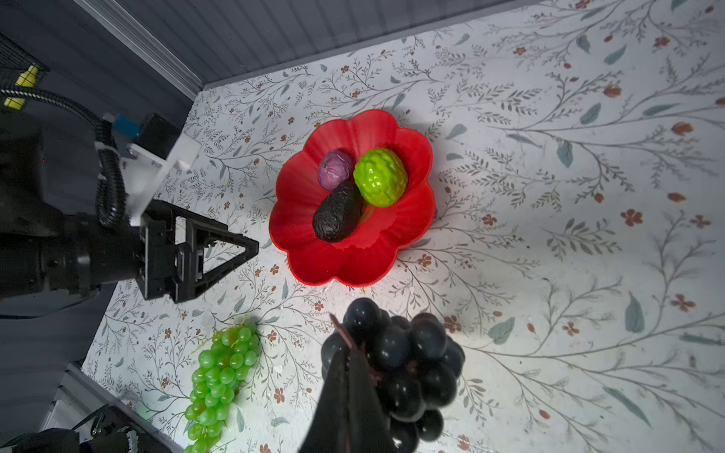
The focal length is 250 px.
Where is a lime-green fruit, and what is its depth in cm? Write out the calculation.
Location: (381, 176)
Edge pixels: (362, 156), (399, 198)
Size in pixels = sqrt((399 - 362)**2 + (198 - 156)**2) = 56 px
True size ~ 7.2 cm
Depth = focal length * true size / size in pixels = 250 * 7.2 / 56 = 32.1 cm
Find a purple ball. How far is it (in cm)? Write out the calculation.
Location: (336, 165)
Edge pixels: (318, 180), (349, 157)
Size in pixels = sqrt((349 - 318)**2 + (180 - 157)**2) = 39 px
True size ~ 5.8 cm
Depth = focal length * true size / size in pixels = 250 * 5.8 / 39 = 37.2 cm
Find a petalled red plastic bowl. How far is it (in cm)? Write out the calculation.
Location: (356, 260)
Edge pixels: (289, 266), (417, 131)
Size in pixels = sqrt((417 - 289)**2 + (266 - 131)**2) = 186 px
True size ~ 24.4 cm
Depth = focal length * true size / size in pixels = 250 * 24.4 / 186 = 32.8 cm
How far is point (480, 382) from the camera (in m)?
0.266
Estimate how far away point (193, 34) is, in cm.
62.9
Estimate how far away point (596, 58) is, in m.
0.321
